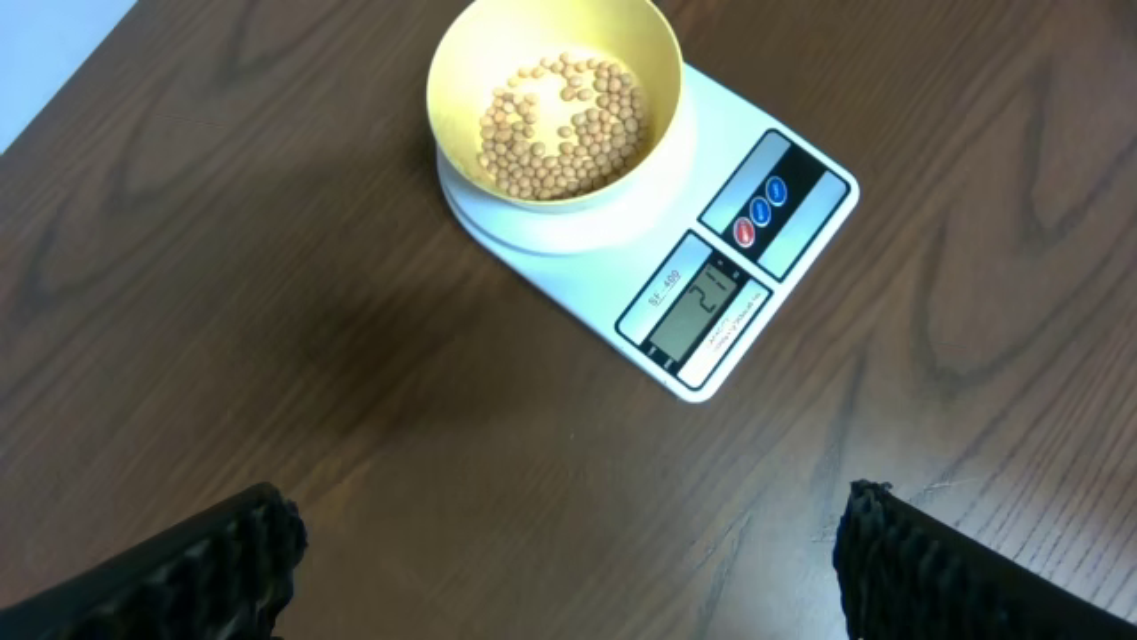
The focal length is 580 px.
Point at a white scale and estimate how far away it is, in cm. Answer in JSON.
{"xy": [677, 283], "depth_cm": 30.2}
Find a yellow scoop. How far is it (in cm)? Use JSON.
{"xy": [507, 32], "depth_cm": 29.3}
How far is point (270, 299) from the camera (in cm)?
34.8
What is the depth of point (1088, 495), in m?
0.277
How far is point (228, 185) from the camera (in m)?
0.368
